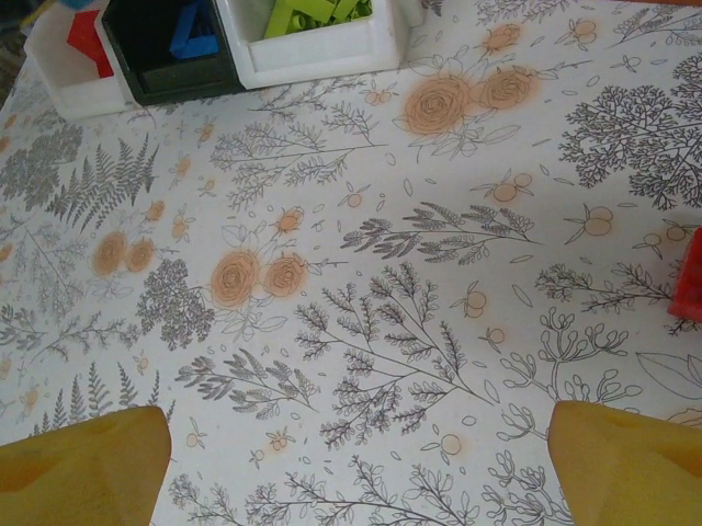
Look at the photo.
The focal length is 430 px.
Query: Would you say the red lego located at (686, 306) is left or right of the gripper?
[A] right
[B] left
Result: A
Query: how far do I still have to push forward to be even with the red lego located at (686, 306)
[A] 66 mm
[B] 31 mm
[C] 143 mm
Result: A
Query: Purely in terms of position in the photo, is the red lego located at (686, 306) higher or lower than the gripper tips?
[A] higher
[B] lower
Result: A
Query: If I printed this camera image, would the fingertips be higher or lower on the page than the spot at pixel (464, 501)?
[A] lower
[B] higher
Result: B
